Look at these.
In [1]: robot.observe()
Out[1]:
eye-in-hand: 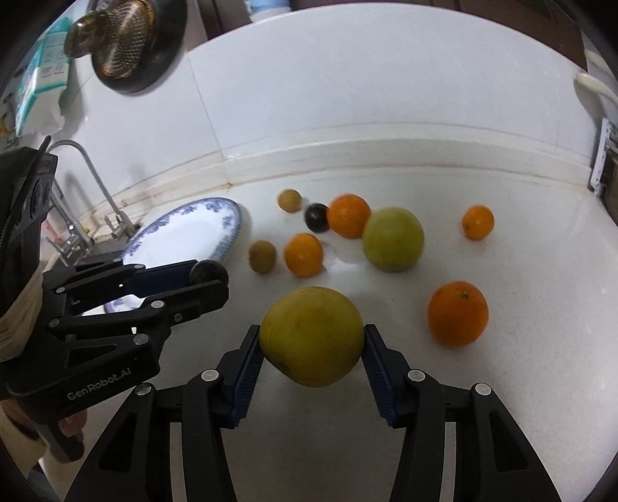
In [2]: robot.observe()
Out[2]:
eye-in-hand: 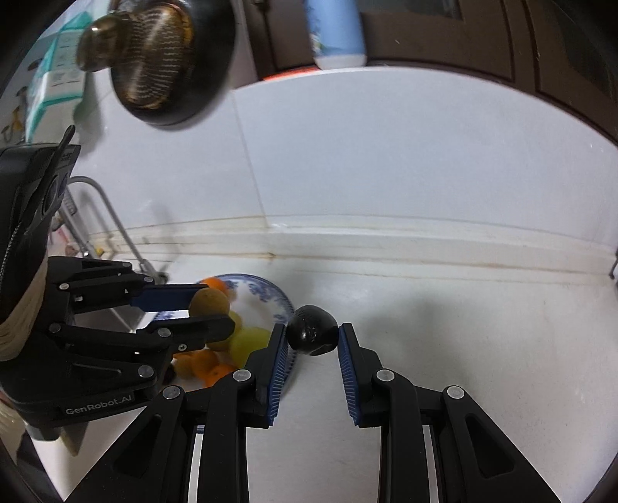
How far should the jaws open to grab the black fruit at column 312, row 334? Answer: 2.5 centimetres, roughly.
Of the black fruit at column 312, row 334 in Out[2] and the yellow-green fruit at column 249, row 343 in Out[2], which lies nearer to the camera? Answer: Closer: the black fruit
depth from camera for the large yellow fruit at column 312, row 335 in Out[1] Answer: I'd estimate 9.3 centimetres.
